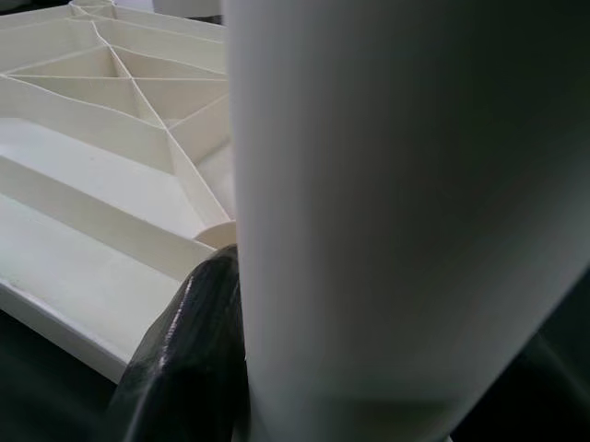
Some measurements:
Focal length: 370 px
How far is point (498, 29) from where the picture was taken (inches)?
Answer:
about 1.5 in
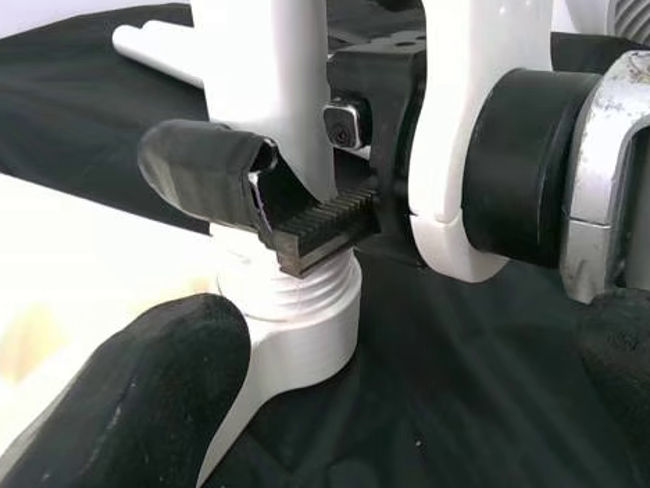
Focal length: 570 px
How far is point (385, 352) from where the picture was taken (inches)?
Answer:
about 8.0 in
